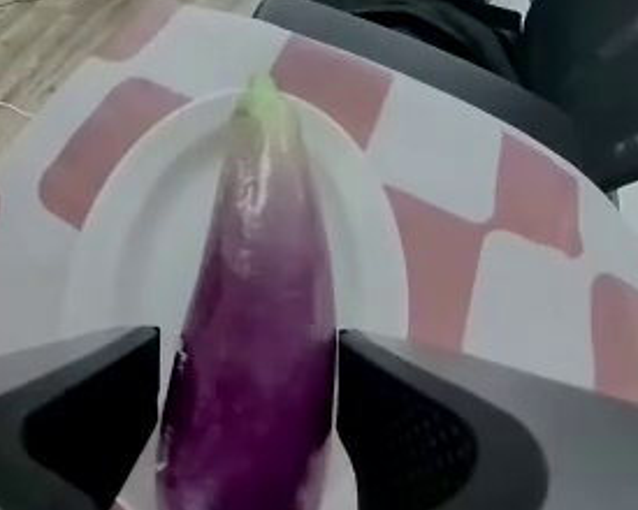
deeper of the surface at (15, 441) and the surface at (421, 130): surface at (421, 130)
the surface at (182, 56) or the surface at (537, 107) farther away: surface at (537, 107)
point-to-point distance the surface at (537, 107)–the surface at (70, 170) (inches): 11.5
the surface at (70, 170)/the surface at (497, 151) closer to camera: surface at (70, 170)
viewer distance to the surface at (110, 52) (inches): 6.1
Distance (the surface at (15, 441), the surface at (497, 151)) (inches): 9.2
